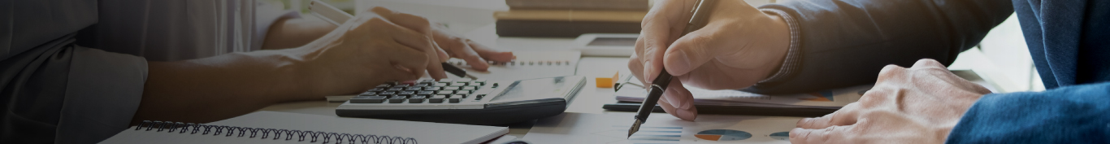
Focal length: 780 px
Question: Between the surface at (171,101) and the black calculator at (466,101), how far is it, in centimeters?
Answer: 25.3

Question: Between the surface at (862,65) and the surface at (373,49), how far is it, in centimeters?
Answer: 43.3

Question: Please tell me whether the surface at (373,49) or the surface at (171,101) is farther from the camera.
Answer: surface at (373,49)

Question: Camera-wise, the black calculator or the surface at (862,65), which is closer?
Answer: black calculator

